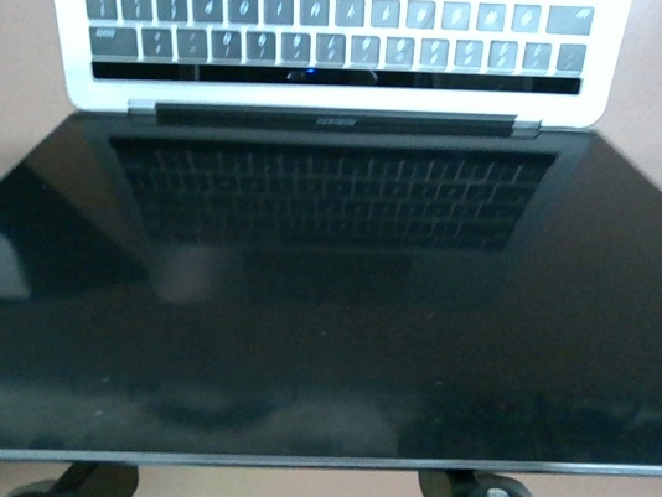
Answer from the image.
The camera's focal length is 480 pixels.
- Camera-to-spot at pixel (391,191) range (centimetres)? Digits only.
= 21.4
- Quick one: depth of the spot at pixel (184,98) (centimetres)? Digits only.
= 26.5
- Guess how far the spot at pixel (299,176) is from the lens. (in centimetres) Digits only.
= 22.1
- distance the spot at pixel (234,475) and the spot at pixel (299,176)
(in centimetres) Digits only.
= 26.3
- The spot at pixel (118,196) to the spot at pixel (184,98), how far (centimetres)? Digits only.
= 9.0
